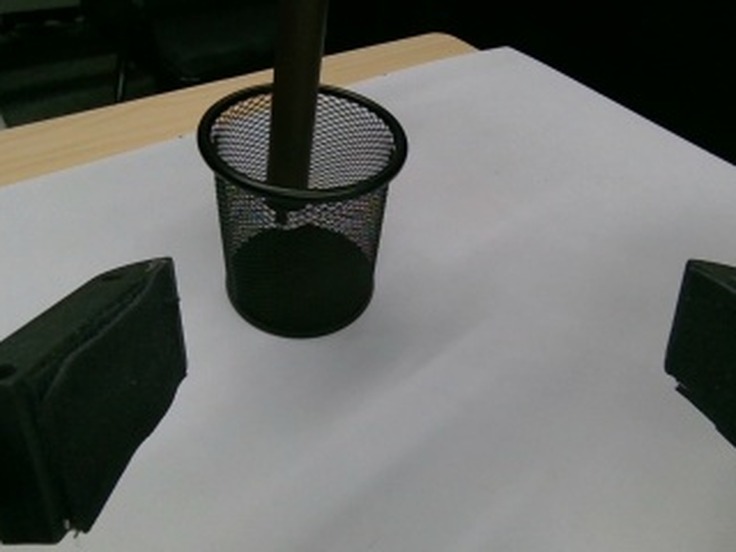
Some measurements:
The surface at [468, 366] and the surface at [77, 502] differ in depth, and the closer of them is the surface at [77, 502].
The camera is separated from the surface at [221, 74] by 0.955 m.
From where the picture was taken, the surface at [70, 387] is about 0.062 m away.
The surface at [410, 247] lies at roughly 0.322 m from the camera.
